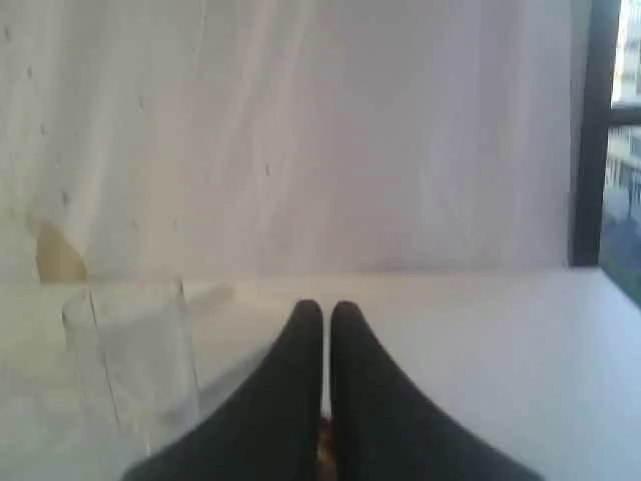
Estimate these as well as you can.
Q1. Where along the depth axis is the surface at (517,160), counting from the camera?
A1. Somewhere near 27.2 in.

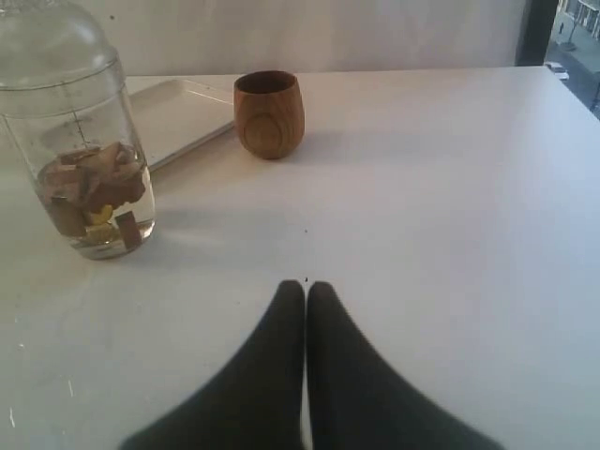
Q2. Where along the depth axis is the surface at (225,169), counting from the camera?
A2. Somewhere near 18.6 in.

